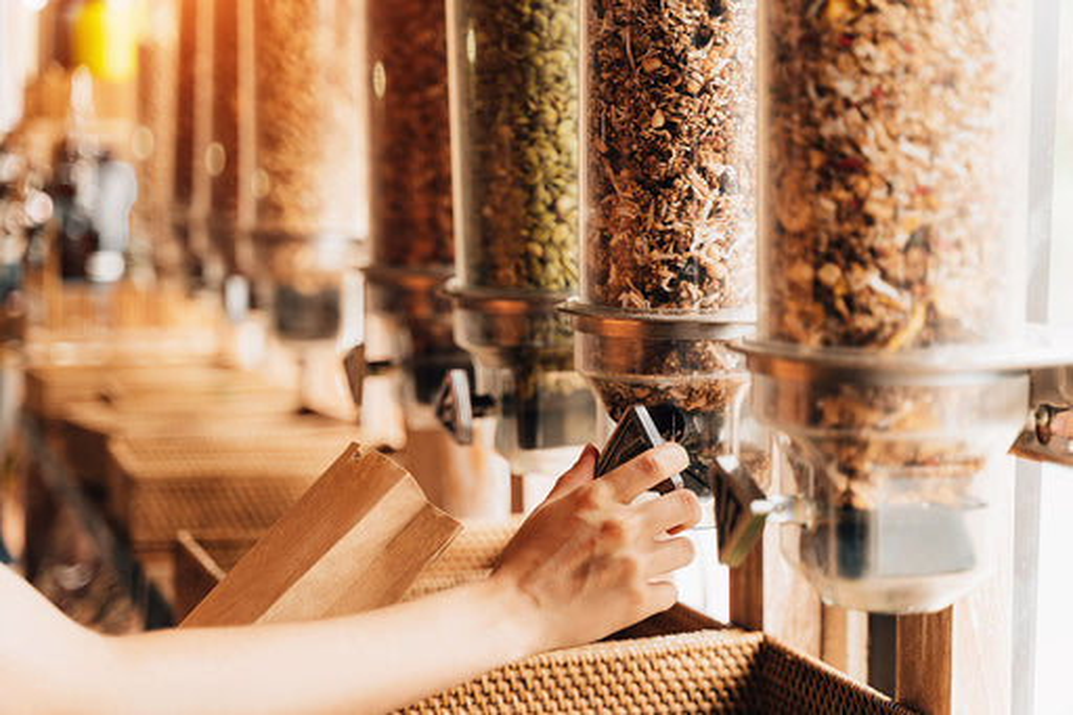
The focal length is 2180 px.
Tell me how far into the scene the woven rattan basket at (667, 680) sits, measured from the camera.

126.6 centimetres, roughly.

